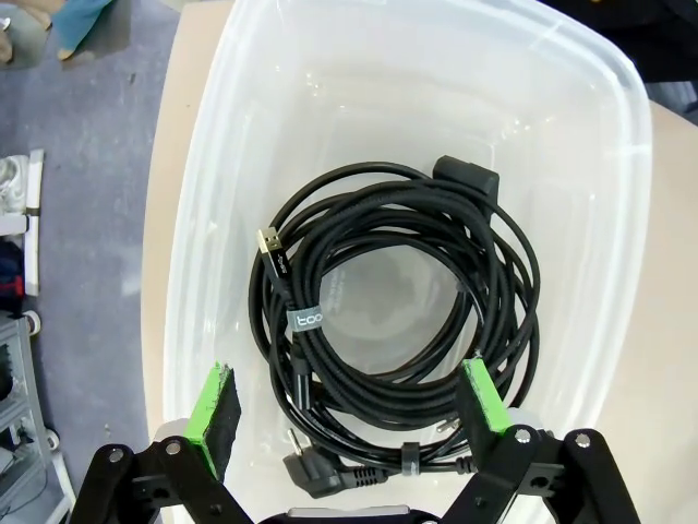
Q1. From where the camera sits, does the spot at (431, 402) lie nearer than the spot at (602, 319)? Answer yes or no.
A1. No.

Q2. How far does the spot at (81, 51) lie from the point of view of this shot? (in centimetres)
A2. 100.2 cm from the camera.

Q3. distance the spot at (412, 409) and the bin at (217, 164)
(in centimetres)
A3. My estimate is 16.5 cm.

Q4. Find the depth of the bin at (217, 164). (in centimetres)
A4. 15.3 cm or so.

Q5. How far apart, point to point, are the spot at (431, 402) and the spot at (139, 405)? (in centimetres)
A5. About 128.1 cm.

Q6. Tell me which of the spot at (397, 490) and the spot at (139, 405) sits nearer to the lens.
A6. I'd say the spot at (397, 490).

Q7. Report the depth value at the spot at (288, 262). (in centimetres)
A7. It's 21.2 cm away.

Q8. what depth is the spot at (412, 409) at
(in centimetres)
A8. It's roughly 21.4 cm from the lens.

